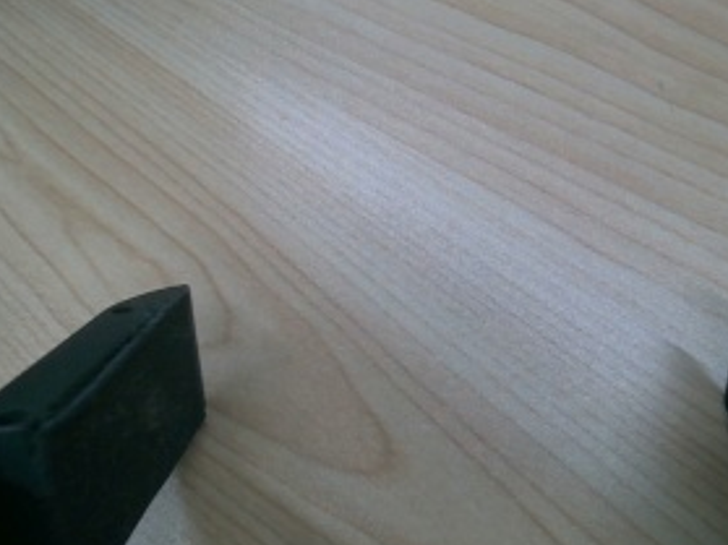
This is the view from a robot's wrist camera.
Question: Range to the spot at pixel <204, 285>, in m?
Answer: 0.110m

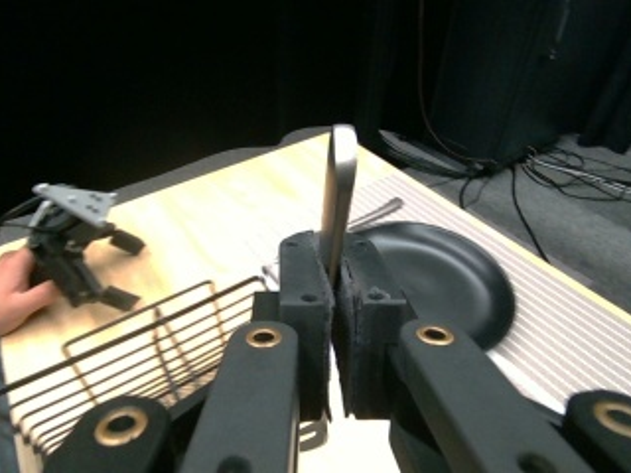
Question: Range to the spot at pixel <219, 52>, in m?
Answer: 1.424m

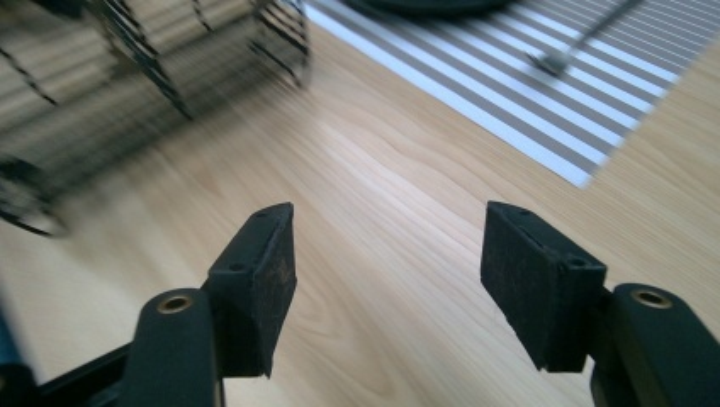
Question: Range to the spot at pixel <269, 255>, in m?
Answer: 0.077m

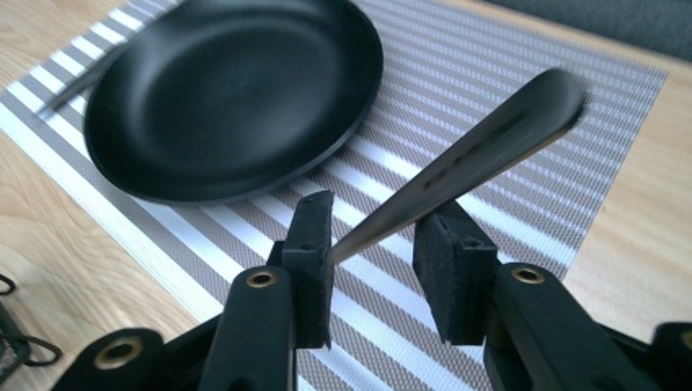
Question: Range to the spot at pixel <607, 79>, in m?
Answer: 0.236m

